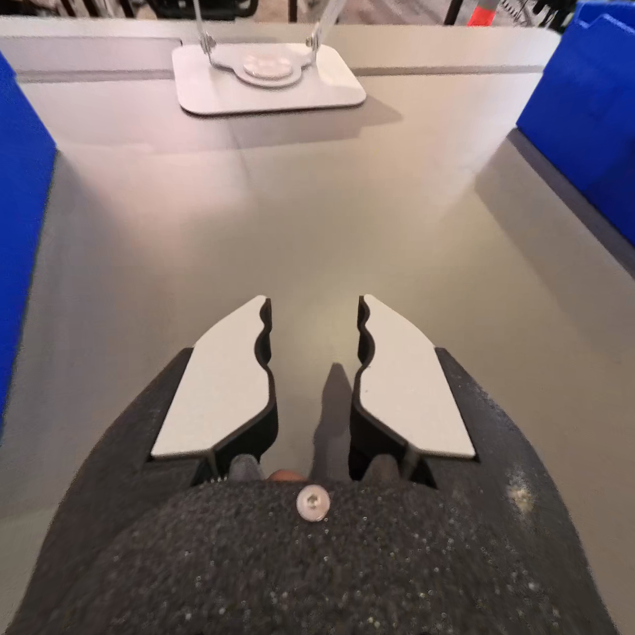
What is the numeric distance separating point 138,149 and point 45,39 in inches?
10.71

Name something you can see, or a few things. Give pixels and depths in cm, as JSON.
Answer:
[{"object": "smooth grey table", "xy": [309, 213], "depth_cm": 23.9}]

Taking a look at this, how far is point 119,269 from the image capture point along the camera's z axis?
196 millimetres

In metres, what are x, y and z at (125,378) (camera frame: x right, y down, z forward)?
(-0.116, 0.037, 0.161)

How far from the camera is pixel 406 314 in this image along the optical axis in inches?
7.81

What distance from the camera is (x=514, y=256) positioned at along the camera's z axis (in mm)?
234

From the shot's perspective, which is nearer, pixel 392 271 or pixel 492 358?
pixel 492 358

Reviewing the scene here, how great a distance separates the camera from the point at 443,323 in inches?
7.74

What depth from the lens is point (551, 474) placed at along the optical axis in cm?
15.5

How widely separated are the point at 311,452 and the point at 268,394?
3.70 inches

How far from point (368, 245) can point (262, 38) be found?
1.360 feet

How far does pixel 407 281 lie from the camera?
21.2 cm

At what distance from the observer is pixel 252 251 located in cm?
21.3

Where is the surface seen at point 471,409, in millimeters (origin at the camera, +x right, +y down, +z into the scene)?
(41, 25, 71)

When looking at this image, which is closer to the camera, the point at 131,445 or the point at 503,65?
the point at 131,445

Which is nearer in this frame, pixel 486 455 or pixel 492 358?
pixel 486 455

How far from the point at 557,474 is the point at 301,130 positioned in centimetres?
36.7

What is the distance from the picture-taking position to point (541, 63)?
0.442 m
